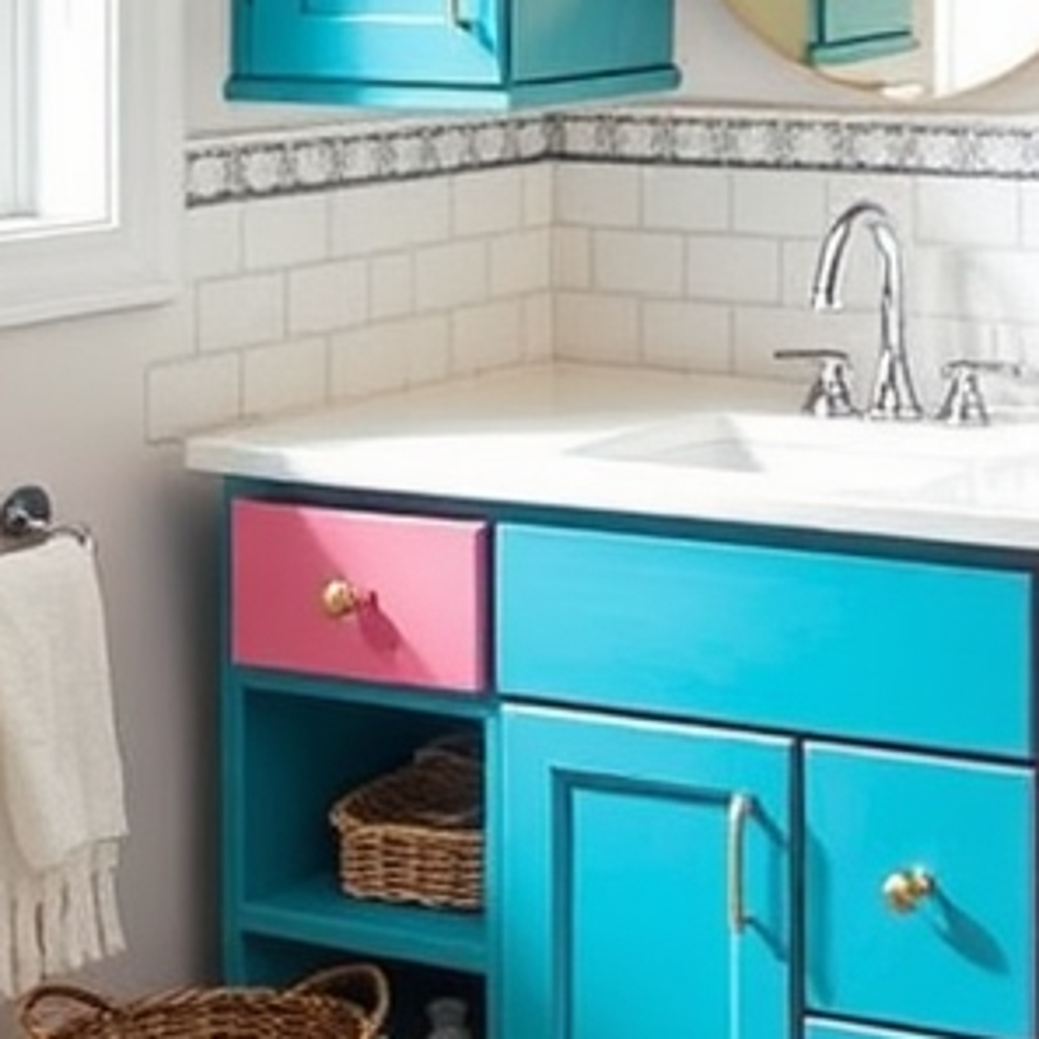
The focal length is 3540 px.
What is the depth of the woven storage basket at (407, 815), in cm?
367.2
